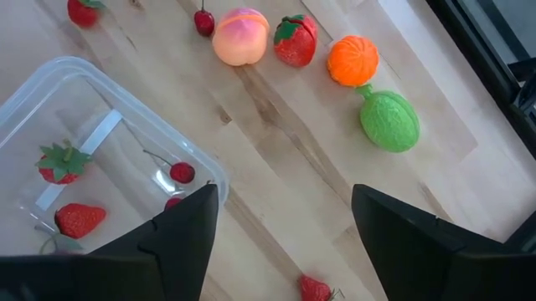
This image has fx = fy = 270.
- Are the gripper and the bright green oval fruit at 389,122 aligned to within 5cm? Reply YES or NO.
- NO.
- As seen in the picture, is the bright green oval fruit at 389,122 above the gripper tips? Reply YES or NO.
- YES.
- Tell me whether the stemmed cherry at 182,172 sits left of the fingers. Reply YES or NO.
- YES.
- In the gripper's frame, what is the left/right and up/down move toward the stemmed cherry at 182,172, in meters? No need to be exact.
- Go 0.09m to the left and 0.06m down.
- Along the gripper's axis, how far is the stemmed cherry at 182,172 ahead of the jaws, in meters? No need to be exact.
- Approximately 0.14m.
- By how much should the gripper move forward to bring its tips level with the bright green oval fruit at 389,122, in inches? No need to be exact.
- Something like 7in.
